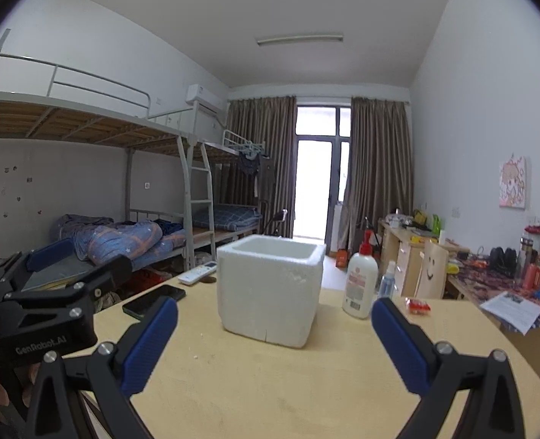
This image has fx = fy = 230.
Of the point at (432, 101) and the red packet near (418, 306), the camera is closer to the red packet near (418, 306).
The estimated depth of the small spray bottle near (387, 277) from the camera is 0.5 m.
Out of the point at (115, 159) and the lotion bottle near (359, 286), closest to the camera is the lotion bottle near (359, 286).
